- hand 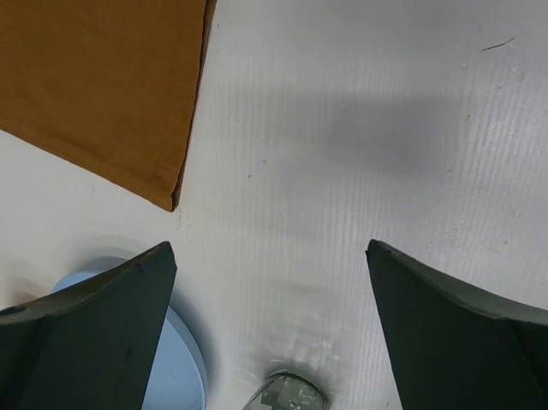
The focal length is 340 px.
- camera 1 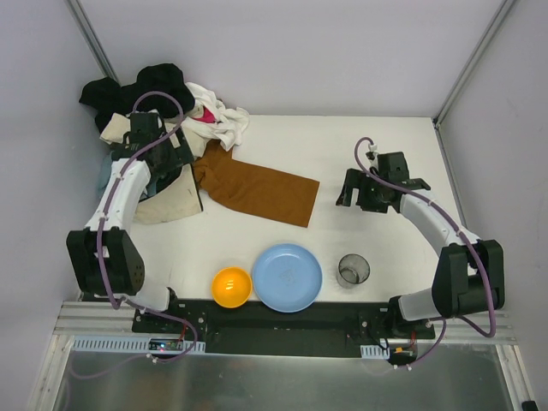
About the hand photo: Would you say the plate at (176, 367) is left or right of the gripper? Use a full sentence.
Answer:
To bring the tool in line with the plate at (176, 367), nudge it left.
